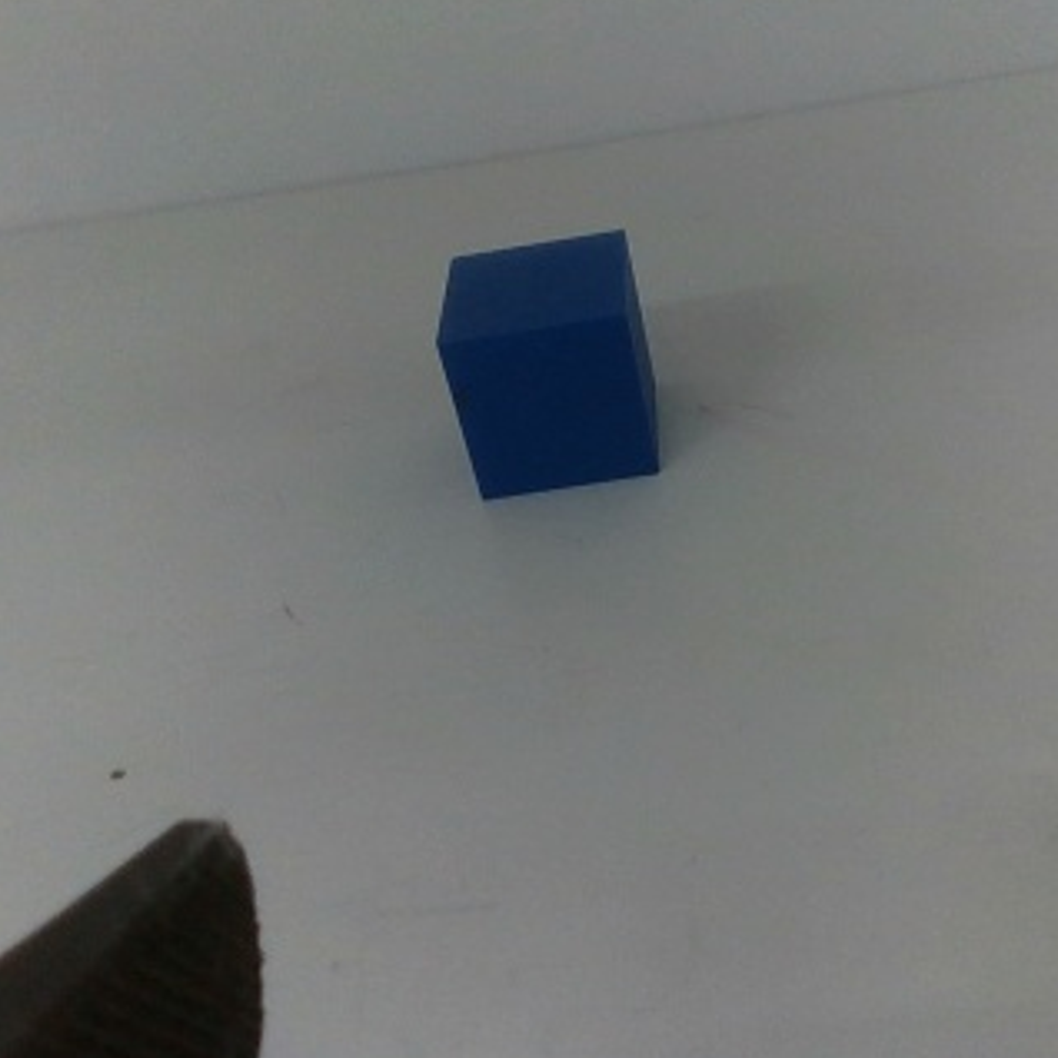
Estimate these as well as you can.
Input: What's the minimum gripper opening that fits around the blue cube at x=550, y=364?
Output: approximately 5.4 centimeters
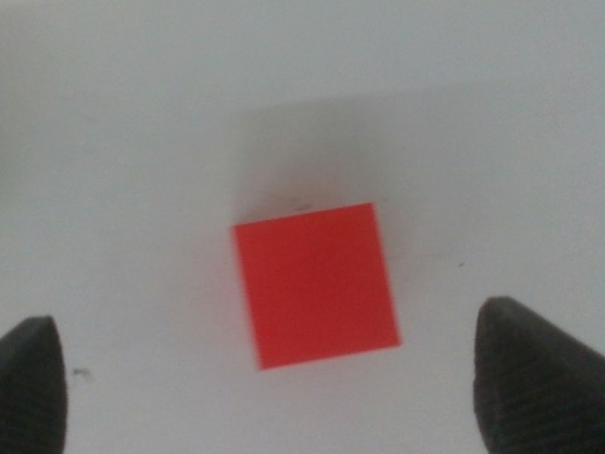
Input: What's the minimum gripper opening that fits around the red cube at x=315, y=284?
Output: approximately 4.9 centimeters
